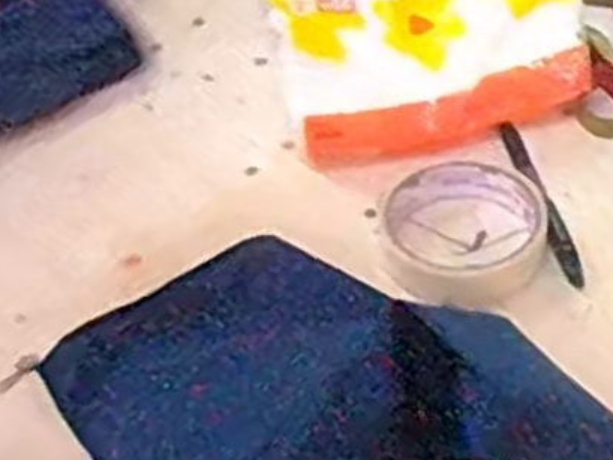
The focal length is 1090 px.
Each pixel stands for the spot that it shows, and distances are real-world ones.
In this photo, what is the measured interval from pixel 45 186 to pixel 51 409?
0.17 meters

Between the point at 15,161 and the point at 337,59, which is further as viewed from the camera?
the point at 15,161

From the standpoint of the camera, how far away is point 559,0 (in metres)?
0.61

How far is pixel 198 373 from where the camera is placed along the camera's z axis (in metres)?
0.52

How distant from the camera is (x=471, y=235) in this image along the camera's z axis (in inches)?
23.02

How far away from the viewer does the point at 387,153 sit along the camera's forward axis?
2.053 ft

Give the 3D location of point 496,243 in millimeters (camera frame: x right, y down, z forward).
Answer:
(102, 7, 580)

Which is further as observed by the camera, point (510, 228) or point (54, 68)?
point (54, 68)

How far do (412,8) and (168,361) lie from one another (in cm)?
23.0

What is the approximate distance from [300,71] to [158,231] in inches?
4.80

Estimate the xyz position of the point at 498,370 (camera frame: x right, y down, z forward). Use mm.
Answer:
(84, 62, 474)

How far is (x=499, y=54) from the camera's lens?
0.61 metres

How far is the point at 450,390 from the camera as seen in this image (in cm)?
47.7

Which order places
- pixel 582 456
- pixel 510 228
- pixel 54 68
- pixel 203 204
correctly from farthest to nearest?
1. pixel 54 68
2. pixel 203 204
3. pixel 510 228
4. pixel 582 456

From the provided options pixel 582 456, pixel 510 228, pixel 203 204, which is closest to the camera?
pixel 582 456

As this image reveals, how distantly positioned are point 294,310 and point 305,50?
0.506 feet

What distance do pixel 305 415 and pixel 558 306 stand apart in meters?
0.15

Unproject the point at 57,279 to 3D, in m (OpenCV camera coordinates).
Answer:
(-0.132, 0.027, 0.613)

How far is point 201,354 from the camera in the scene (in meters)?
0.52

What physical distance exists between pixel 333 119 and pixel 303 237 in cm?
6.8

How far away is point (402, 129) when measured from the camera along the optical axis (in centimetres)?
62.0

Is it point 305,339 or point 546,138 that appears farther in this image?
point 546,138

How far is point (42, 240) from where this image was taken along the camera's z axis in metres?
0.63
